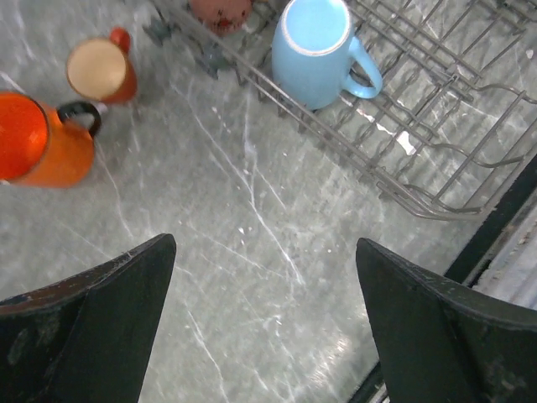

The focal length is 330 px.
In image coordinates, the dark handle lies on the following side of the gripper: left.
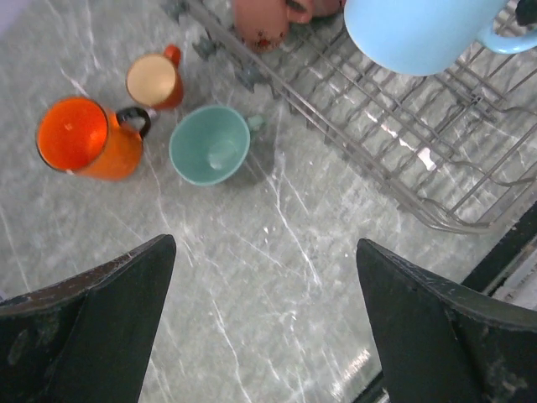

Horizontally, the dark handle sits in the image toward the left.
